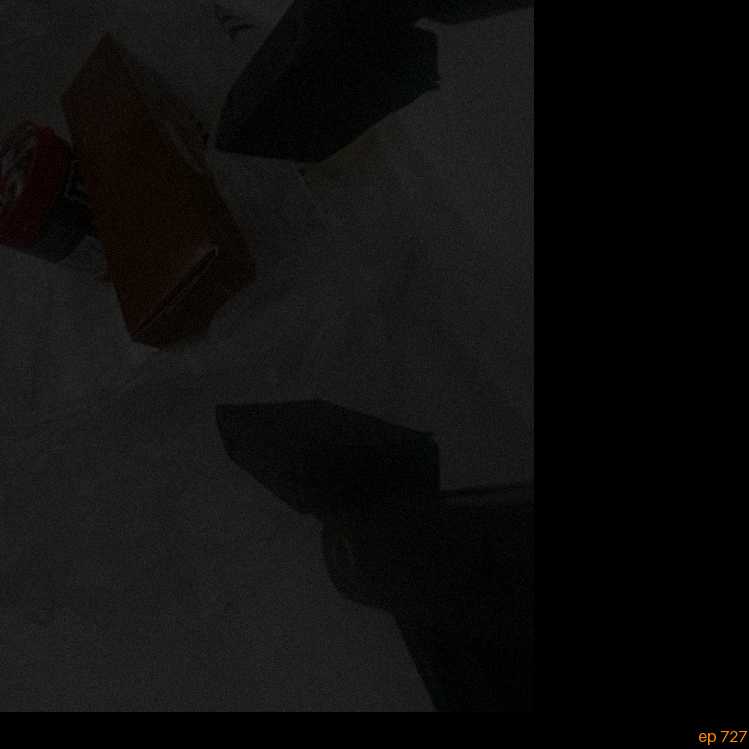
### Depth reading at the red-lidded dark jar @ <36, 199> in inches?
8.8 inches

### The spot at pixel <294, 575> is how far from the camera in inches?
7.0 inches

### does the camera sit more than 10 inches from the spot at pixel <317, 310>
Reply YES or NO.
NO

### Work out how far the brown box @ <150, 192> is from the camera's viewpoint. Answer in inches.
7.3 inches

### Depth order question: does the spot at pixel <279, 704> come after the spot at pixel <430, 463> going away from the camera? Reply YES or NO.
YES

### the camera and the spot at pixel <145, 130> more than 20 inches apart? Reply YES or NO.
NO

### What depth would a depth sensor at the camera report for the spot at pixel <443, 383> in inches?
6.1 inches

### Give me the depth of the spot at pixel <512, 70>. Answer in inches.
6.3 inches

